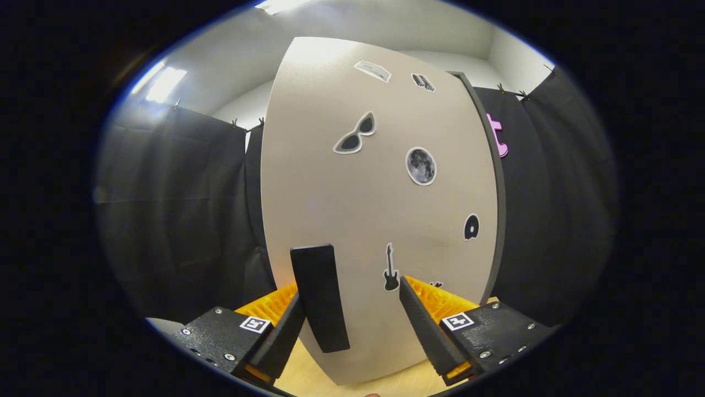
Q: Please give distance of the spot at (497, 125) from the spot at (237, 268).
A: 174.6 cm
B: 109.3 cm
A: A: 174.6 cm
Q: Straight-line distance, the spot at (230, 300) to the spot at (275, 310)?
A: 15.9 cm
B: 108.1 cm
C: 30.2 cm
D: 57.1 cm
A: B: 108.1 cm
Q: Of the two, the spot at (237, 268) and the spot at (497, 125), which is closest to the camera?
A: the spot at (497, 125)
B: the spot at (237, 268)
A: A: the spot at (497, 125)
Q: What is the depth value of the spot at (275, 310)?
A: 4.2 cm
B: 8.9 cm
C: 6.1 cm
D: 2.8 cm
A: B: 8.9 cm
Q: Check which of the spot at (502, 197) and the spot at (230, 300) is farther from the camera.
A: the spot at (502, 197)
B: the spot at (230, 300)
A: B: the spot at (230, 300)
